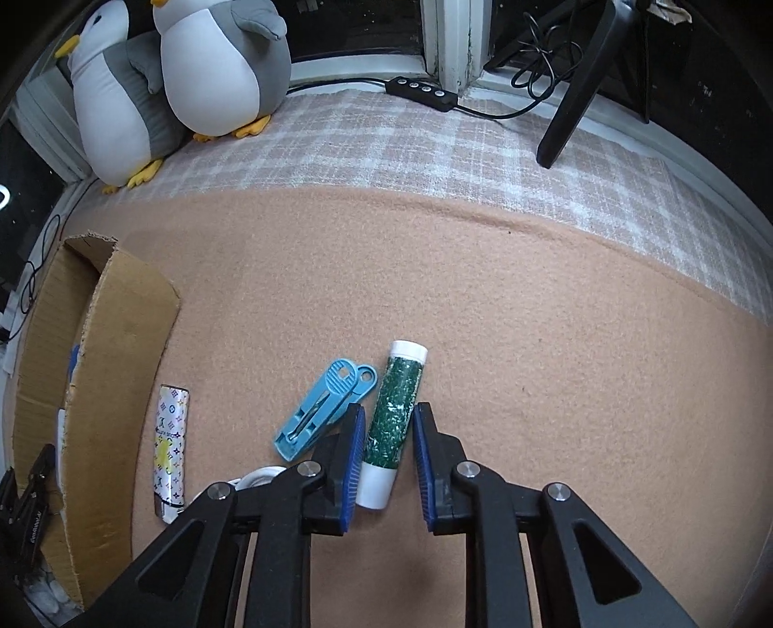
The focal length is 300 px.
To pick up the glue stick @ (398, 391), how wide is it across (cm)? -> 1.4
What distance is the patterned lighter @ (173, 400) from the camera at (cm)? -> 13.1
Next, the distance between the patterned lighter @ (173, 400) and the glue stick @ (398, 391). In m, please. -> 0.124
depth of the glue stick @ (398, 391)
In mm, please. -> 116
